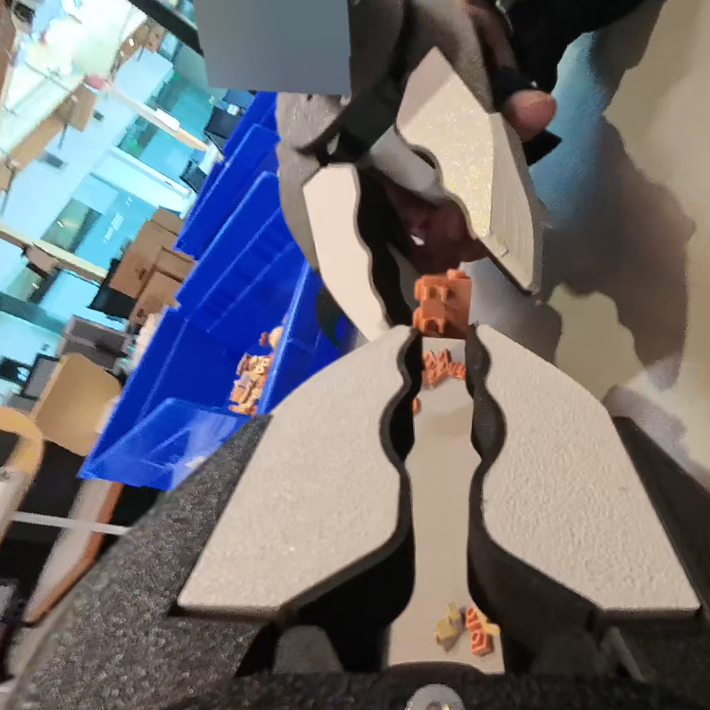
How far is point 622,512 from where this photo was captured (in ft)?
0.224

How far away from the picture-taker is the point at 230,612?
0.065 m

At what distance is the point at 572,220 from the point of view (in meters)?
0.235

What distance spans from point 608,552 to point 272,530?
47 mm

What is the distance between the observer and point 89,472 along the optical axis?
507mm

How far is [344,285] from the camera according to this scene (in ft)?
0.618

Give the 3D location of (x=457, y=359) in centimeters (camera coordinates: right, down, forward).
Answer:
(5.8, 0.3, 26.8)

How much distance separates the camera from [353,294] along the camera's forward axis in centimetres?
18.4

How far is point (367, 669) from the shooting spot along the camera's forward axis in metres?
0.215

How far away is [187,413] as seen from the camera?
1.115 ft

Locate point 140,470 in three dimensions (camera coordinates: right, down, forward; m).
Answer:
(-0.186, 0.107, 0.493)

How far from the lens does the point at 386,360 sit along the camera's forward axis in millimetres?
111

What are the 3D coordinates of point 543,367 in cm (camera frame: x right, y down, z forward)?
(4.1, 0.3, 10.3)
